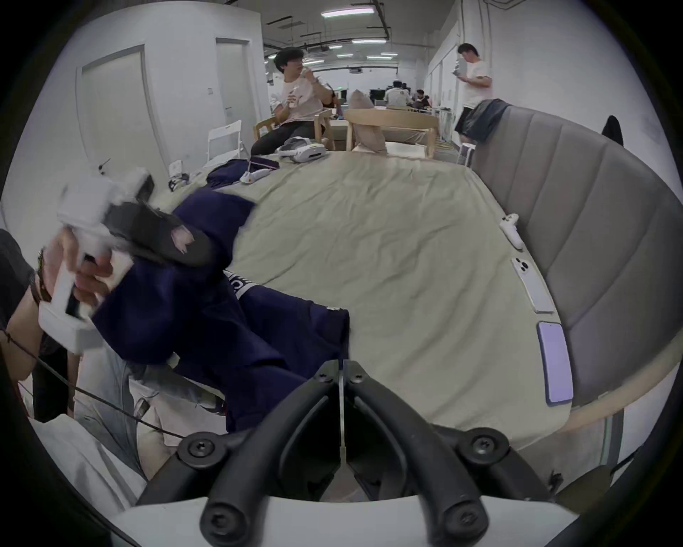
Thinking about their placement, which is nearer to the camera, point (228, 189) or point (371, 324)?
point (371, 324)

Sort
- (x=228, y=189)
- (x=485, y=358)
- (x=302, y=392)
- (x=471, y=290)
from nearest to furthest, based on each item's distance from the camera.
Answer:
1. (x=302, y=392)
2. (x=485, y=358)
3. (x=471, y=290)
4. (x=228, y=189)

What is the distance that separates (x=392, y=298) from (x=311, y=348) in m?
0.16

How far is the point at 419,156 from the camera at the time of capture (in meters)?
0.99

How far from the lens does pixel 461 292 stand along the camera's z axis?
33.2 centimetres

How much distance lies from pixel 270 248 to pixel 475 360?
458 mm

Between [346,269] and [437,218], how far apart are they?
303 mm

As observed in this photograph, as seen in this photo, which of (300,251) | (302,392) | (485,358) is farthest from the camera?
(300,251)

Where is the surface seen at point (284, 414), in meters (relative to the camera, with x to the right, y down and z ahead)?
(-0.021, 0.051, 0.061)

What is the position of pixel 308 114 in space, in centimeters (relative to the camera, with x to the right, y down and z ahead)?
(-25.1, -122.2, 122.3)

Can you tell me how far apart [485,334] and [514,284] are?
16.3 centimetres

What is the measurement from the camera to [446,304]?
32.0 centimetres

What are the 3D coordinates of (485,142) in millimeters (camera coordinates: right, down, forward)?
(631, -574, 611)

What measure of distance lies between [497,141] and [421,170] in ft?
1.19

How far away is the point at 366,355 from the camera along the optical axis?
0.28 m

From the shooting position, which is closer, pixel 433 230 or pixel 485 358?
pixel 485 358

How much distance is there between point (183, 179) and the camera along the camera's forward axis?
94.5cm

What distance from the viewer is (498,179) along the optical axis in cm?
55.2

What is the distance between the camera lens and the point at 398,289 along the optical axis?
1.143 feet

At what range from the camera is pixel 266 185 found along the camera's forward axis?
2.297ft

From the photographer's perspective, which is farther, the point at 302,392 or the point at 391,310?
the point at 391,310

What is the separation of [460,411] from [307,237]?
1.458 feet

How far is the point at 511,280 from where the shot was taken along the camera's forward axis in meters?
0.34
